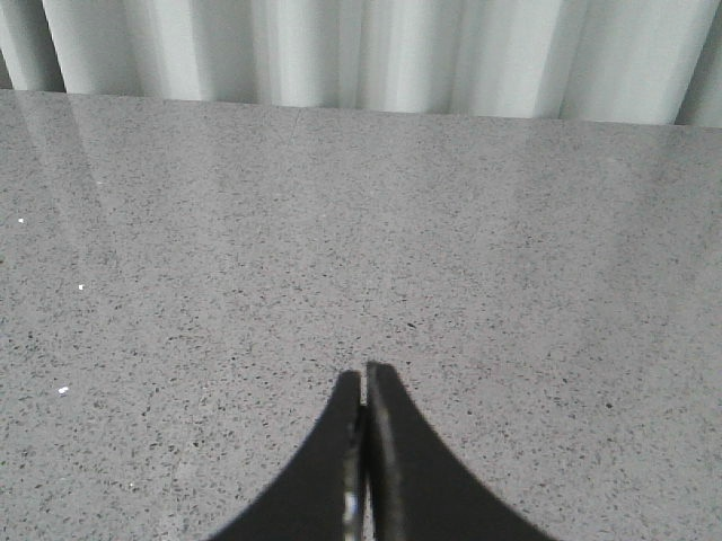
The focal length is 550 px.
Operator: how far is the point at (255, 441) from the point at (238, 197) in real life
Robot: 25.1 centimeters.
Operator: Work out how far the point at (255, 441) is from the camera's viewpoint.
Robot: 29.8 centimeters.
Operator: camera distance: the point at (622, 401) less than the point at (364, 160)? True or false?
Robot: True.
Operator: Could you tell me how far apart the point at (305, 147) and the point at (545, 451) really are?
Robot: 38.3 centimeters.
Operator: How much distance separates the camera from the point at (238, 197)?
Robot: 49.2 centimeters.
